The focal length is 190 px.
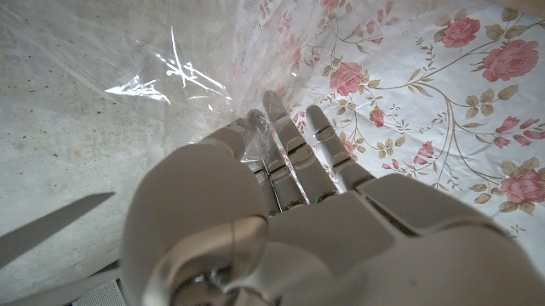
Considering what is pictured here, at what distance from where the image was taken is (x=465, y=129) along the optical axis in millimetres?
385

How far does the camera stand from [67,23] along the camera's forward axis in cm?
51.3

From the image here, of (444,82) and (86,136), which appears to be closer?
(444,82)

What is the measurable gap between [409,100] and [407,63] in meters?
0.075

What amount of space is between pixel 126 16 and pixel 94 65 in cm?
17.5

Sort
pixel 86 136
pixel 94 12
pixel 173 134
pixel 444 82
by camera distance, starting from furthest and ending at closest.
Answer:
pixel 173 134, pixel 86 136, pixel 94 12, pixel 444 82

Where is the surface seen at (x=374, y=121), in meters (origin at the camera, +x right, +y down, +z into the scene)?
(0.279, -0.089, 0.497)

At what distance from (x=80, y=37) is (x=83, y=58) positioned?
0.175 feet

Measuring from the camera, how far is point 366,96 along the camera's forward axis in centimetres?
48.9

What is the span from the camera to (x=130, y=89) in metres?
0.716

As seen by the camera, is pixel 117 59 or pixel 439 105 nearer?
pixel 439 105

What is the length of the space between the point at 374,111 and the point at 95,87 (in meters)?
0.875

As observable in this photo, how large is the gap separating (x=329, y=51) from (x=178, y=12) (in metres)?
0.552

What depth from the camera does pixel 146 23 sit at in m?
0.634

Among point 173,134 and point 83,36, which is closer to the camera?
point 83,36

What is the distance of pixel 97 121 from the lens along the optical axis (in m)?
0.698

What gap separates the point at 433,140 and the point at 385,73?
177 mm

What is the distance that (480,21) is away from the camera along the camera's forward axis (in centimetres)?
33.9

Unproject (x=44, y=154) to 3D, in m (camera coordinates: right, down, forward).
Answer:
(-0.757, -0.011, 0.642)

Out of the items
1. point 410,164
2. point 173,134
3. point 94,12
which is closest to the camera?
point 410,164

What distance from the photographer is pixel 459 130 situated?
39.1 cm

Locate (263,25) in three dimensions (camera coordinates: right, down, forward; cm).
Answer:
(-1.5, -40.5, 63.2)

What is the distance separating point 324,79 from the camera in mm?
546
